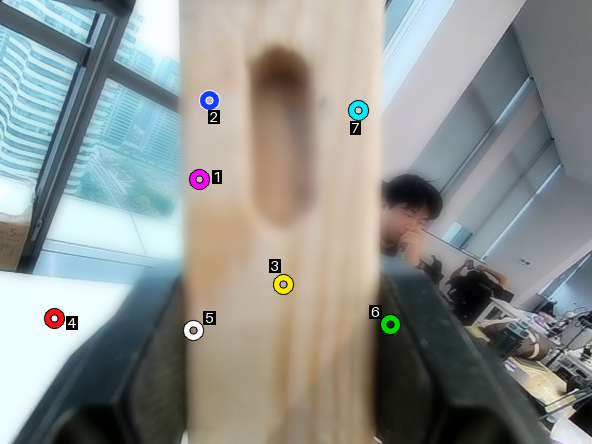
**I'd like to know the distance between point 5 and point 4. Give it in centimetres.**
41.6

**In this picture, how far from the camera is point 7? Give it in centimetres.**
7.1

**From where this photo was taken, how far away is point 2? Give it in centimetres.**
7.0

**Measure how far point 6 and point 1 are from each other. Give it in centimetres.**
5.0

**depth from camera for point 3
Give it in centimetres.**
6.9

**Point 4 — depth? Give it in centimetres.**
37.2

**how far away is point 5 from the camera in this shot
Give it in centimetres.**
6.9

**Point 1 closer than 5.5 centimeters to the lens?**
Nope

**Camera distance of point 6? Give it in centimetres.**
6.6

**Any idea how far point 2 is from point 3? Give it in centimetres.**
4.2

